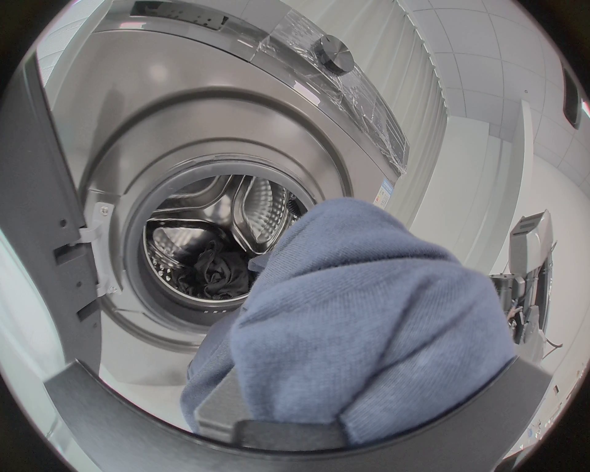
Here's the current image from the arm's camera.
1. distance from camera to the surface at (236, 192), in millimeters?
approximately 433 mm
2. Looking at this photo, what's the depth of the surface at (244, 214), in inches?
approximately 18.9 in
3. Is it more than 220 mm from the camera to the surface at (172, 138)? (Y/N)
N
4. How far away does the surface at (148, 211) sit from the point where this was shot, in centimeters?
approximately 13.1 cm
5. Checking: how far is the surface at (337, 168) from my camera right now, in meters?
approximately 0.228 m
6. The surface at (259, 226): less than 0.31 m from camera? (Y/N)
N
